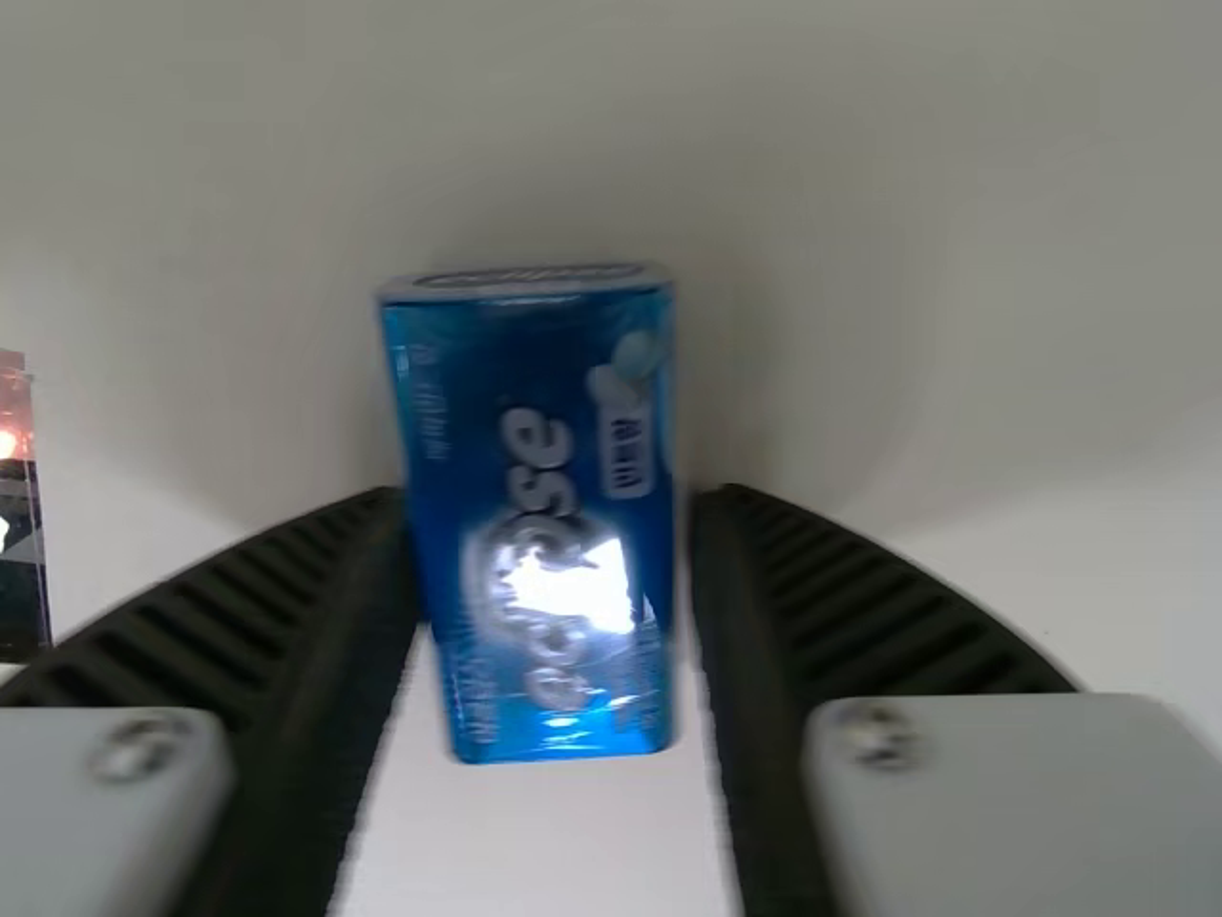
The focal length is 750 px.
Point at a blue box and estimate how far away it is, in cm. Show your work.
Location: (531, 371)
Endpoints: (409, 521), (672, 504)
Size in the image = √((672 − 409)² + (521 − 504)²) = 264 px
Physical size ≈ 3.5 cm
Depth = focal length × physical size / size in the image = 750 × 3.5 / 264 = 9.9 cm
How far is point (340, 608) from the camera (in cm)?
8.7
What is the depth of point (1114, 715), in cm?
6.2
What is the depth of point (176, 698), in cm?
7.2
